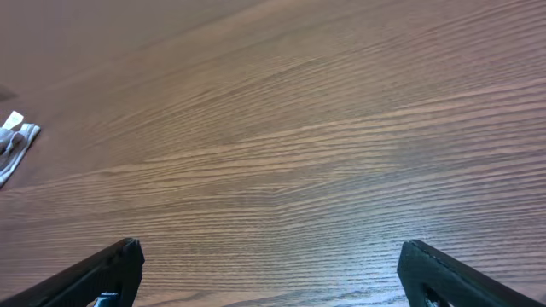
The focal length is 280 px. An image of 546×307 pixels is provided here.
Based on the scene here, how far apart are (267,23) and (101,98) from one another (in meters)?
0.369

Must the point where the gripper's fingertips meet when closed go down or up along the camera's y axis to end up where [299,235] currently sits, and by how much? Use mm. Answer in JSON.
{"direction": "down", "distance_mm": 34}

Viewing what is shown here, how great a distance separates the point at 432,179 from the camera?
21.6cm

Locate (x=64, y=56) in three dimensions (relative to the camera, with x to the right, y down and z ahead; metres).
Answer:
(-0.528, -0.246, 0.702)

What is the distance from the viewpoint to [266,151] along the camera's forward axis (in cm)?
30.2

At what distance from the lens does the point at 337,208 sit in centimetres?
23.1

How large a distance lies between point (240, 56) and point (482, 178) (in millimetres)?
370

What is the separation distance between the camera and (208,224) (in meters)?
0.270

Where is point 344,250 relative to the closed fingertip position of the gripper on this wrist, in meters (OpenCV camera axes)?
(0.056, 0.039, 0.114)

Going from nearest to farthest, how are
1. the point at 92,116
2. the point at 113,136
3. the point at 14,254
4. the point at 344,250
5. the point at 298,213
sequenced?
the point at 344,250, the point at 298,213, the point at 14,254, the point at 113,136, the point at 92,116

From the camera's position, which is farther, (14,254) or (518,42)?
(14,254)

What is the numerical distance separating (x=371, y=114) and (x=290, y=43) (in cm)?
20.6

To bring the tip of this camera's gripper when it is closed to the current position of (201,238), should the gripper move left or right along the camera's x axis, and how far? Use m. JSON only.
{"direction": "left", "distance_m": 0.065}

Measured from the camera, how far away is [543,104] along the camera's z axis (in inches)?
8.66

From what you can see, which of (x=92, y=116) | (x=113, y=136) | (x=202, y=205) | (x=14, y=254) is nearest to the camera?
(x=202, y=205)

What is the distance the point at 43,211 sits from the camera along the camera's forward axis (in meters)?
0.392

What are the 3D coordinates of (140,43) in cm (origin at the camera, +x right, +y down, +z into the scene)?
(-31.0, -26.1, 65.5)

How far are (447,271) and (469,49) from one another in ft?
0.980

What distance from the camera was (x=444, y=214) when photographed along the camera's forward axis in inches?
7.79

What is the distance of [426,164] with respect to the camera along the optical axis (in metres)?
0.226

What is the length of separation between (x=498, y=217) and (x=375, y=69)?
195 millimetres

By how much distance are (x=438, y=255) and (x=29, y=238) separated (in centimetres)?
47.4

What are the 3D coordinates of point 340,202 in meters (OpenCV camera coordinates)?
(0.059, 0.042, 0.234)

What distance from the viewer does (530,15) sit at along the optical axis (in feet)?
0.921

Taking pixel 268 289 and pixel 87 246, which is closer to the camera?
pixel 268 289

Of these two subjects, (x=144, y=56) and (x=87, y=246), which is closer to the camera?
(x=87, y=246)

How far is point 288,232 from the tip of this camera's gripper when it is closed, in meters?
0.144
